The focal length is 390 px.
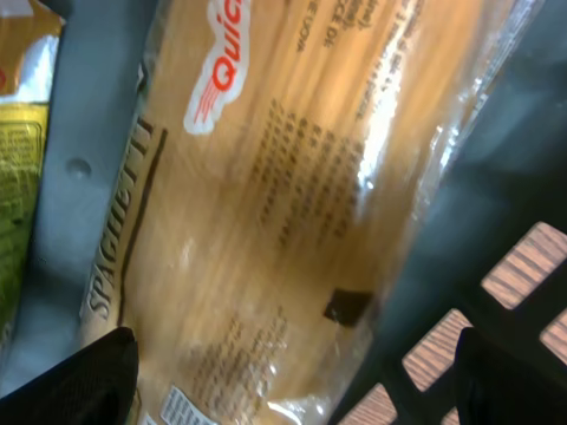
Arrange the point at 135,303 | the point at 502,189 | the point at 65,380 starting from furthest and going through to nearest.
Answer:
the point at 502,189
the point at 135,303
the point at 65,380

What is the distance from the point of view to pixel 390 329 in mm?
136

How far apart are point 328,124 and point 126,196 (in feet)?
0.17

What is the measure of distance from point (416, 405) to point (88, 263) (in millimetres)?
112

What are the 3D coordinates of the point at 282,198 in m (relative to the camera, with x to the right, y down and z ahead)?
(0.000, -0.003, 0.073)

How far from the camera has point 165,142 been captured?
3.21 inches

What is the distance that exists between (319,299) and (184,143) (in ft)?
0.14

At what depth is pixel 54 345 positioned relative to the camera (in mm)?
131

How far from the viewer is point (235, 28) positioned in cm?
6.9

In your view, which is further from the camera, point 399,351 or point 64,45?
point 399,351

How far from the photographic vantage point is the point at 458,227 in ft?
0.42

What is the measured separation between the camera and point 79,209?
114mm

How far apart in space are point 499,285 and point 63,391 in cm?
11.5

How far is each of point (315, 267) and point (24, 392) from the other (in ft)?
0.18

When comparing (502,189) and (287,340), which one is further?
(502,189)

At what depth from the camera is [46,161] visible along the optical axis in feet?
0.35

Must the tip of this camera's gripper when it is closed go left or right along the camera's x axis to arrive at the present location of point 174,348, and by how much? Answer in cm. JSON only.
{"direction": "left", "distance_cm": 2.5}

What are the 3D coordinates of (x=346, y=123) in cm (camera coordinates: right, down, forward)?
(1.1, -1.5, 6.5)

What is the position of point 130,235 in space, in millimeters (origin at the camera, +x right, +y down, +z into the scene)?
(-36, 5, 91)

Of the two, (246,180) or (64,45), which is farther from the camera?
(64,45)

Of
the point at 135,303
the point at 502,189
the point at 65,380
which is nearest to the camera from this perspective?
the point at 65,380

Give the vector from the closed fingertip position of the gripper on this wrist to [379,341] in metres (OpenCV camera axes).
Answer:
(0.034, 0.013, 0.042)

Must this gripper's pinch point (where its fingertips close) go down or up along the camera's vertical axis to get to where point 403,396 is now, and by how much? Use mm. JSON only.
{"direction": "down", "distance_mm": 26}

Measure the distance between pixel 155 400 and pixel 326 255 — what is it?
59 millimetres

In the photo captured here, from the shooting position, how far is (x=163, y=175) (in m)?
0.08

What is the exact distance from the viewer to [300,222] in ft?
0.24

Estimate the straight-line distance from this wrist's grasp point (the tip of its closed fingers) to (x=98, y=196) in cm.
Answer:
6.9
